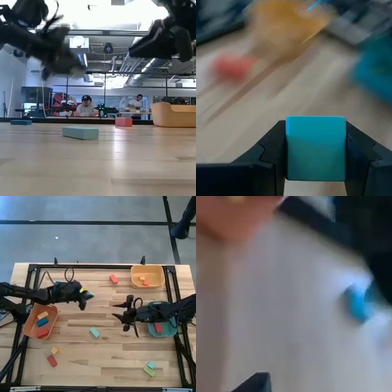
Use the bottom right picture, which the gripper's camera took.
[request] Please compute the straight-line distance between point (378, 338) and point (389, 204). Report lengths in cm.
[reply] approximately 32.5 cm
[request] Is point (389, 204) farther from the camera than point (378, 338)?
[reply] no
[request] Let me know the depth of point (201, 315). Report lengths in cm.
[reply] approximately 34.2 cm
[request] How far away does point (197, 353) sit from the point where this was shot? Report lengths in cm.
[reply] approximately 30.8 cm
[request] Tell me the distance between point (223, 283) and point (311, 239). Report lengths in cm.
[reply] approximately 25.6 cm
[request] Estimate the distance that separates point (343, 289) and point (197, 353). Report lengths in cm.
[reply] approximately 30.4 cm
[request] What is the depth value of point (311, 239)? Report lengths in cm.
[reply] approximately 61.5 cm
